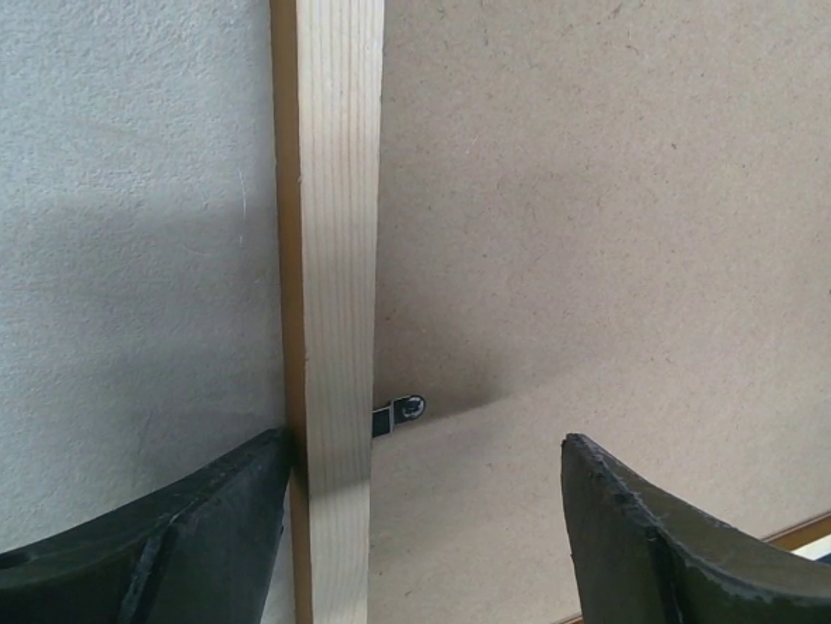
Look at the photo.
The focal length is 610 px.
Give the straight-line distance between the wooden strip at pixel <326, 31> and the tool tip. Answer in a sentence.
Distance from the claw tips to the wooden strip at pixel <326, 31> is estimated at 0.091 meters.
